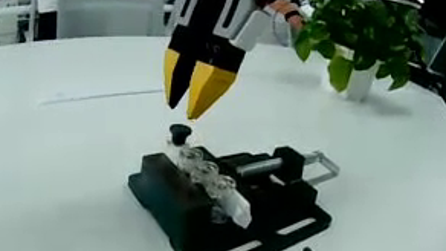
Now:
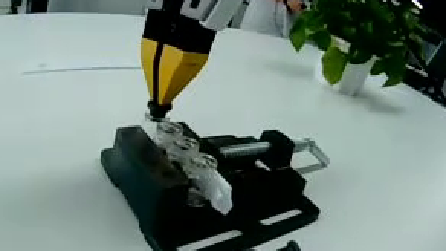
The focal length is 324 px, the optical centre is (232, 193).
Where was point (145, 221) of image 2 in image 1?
[175, 238]
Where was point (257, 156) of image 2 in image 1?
[271, 172]
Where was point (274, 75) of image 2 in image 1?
[282, 88]
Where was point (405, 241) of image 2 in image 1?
[414, 240]
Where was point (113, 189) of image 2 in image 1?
[143, 210]
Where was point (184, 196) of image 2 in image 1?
[208, 214]
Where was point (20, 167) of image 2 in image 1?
[54, 195]
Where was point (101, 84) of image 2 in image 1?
[119, 110]
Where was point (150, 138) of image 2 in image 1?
[174, 163]
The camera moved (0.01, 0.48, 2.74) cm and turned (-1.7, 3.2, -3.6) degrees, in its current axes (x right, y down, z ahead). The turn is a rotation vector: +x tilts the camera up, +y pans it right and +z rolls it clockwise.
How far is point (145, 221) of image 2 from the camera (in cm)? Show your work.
Match in image 1: (175, 238)
Lens distortion: small
Corrected for the turn = (175, 238) rotated by (1.7, -3.2, 3.6) degrees = (154, 224)
Shift in x = 154 - 145 = 9 px, too small to triangulate
Estimated depth ≈ 20.6 cm
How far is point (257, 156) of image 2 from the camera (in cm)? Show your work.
Match in image 1: (271, 172)
Lens distortion: small
Corrected for the turn = (271, 172) rotated by (1.7, -3.2, 3.6) degrees = (254, 164)
Shift in y = 164 - 156 = 8 px, too small to triangulate
Estimated depth ≈ 28.5 cm
